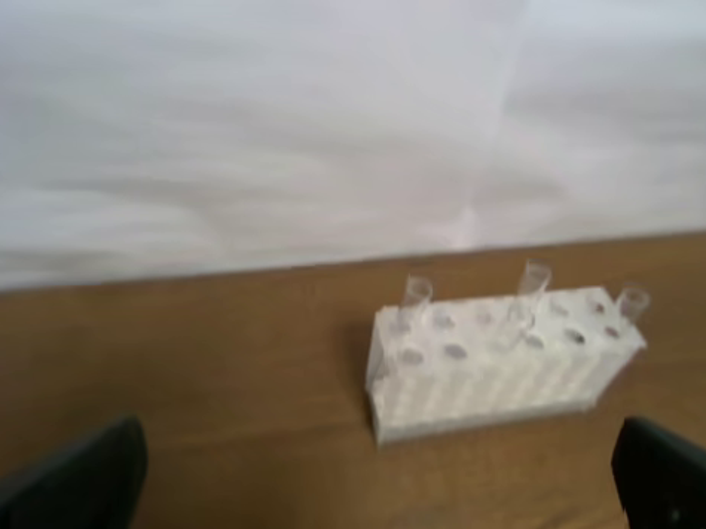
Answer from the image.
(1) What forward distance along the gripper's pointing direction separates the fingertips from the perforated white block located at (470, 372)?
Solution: roughly 7.1 in
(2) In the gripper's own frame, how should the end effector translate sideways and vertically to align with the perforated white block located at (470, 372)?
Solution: right: 2.2 in, down: 4.8 in
